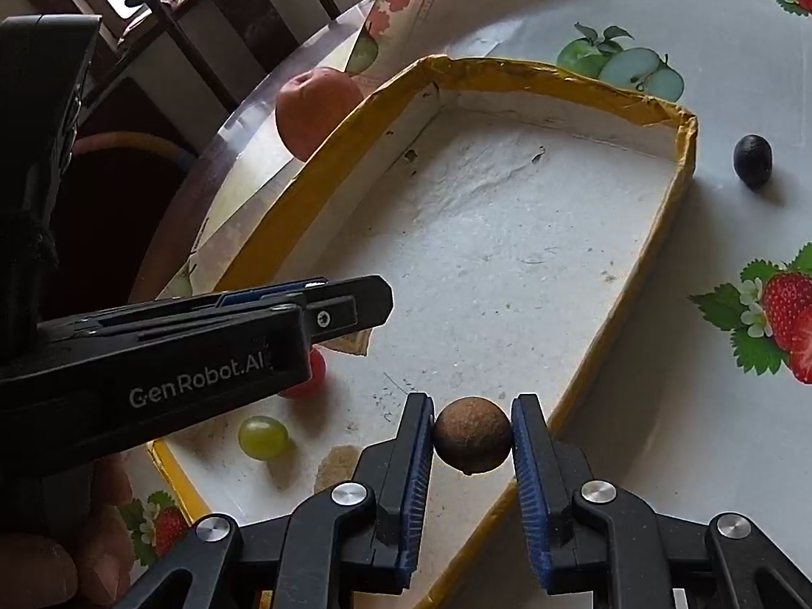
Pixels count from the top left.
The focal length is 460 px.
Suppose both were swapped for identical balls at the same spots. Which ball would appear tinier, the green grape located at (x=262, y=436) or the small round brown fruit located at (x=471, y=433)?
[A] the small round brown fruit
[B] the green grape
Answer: B
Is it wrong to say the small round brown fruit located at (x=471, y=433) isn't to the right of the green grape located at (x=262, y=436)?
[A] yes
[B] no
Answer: A
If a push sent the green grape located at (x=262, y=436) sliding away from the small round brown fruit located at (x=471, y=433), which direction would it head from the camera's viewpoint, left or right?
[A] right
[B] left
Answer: B
